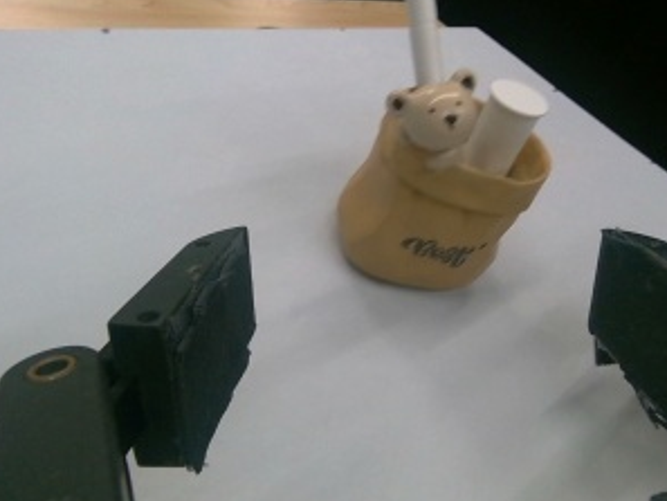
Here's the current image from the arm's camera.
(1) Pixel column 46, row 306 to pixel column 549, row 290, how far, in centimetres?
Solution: 25.0
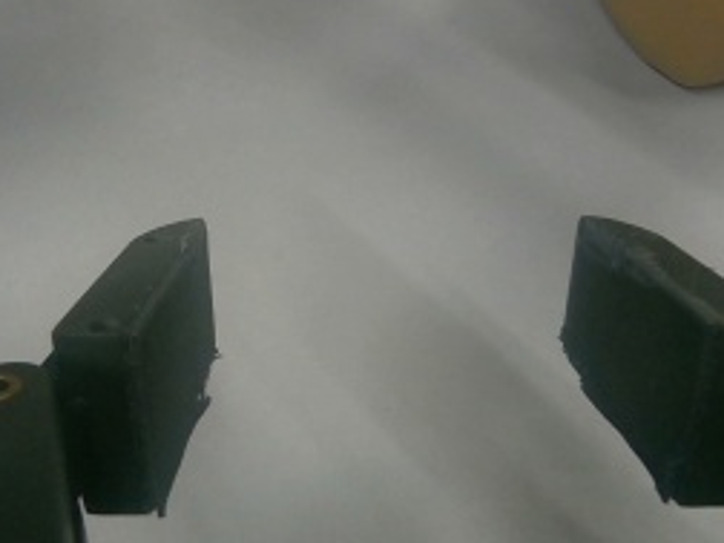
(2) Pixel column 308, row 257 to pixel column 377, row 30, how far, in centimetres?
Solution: 7.0
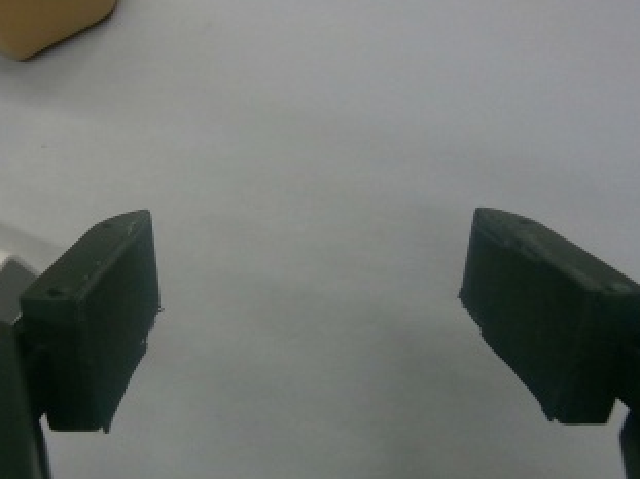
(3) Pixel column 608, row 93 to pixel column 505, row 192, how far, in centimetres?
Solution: 5.9
